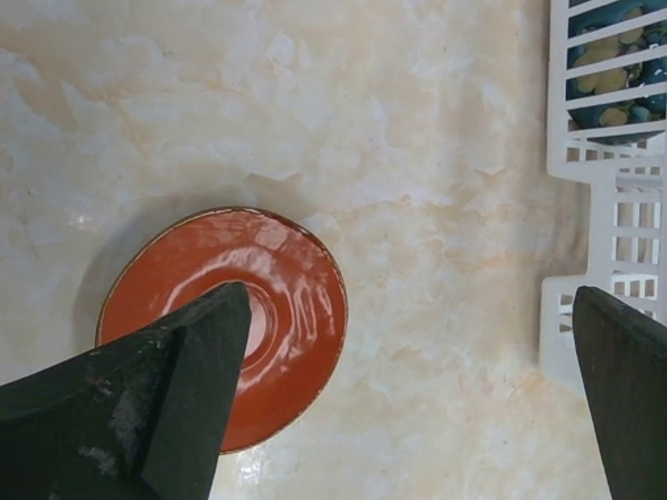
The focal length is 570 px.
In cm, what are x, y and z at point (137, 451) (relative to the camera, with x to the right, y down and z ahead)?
(-3.1, 3.2, 9.6)

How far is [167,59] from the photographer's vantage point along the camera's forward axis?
278 mm

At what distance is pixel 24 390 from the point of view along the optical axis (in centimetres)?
8.7

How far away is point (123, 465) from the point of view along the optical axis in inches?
3.61

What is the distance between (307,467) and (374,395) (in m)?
0.06

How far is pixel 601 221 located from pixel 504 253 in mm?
73

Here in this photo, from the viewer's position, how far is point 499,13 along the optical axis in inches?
14.30

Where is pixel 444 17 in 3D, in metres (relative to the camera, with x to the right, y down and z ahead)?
(0.069, -0.146, 0.345)

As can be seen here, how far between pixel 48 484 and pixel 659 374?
0.09 m

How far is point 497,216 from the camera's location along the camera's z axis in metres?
0.38

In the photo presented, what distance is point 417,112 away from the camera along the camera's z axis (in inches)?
13.43

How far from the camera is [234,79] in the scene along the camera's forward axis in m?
0.29

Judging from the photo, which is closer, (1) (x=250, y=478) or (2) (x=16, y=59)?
(2) (x=16, y=59)

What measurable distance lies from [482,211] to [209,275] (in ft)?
0.60

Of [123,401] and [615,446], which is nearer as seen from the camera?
[123,401]

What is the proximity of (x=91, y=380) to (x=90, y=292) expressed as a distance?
0.649 ft

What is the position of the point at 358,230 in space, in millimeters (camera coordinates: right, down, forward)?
(15, -11, 329)

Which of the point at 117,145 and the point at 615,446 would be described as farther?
the point at 117,145

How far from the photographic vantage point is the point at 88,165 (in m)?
0.27

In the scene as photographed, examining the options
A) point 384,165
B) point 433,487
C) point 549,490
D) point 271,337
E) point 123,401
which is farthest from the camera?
point 549,490

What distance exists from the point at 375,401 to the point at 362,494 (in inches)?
2.18

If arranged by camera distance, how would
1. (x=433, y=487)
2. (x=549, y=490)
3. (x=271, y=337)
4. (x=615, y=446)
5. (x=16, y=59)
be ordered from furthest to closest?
1. (x=549, y=490)
2. (x=433, y=487)
3. (x=271, y=337)
4. (x=16, y=59)
5. (x=615, y=446)

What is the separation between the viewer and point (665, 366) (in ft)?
0.29
